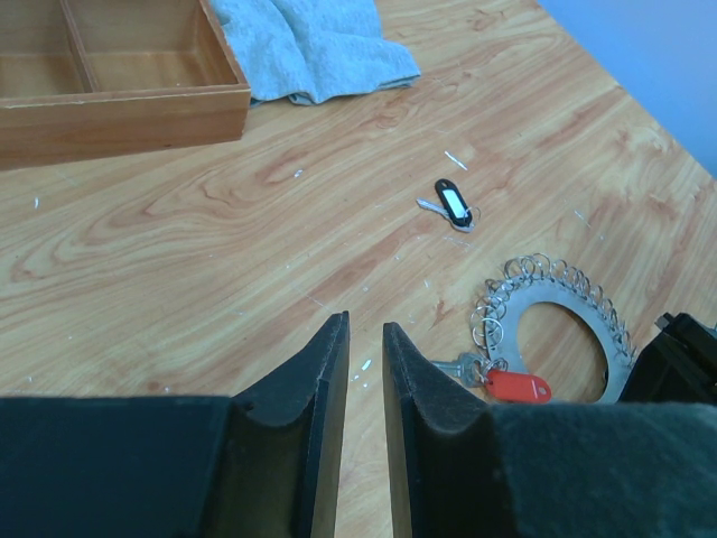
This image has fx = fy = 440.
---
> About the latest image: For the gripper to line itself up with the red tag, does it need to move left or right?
Right.
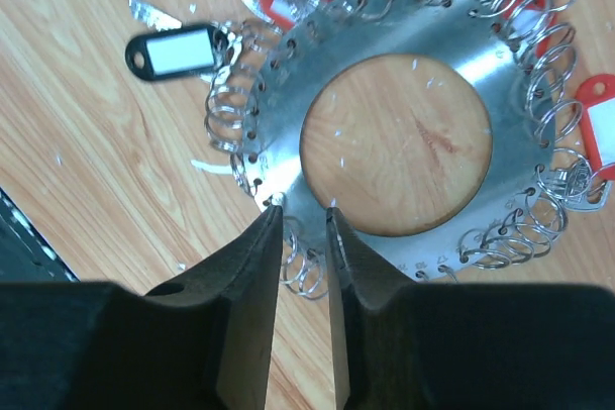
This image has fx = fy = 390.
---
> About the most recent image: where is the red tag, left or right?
Right.
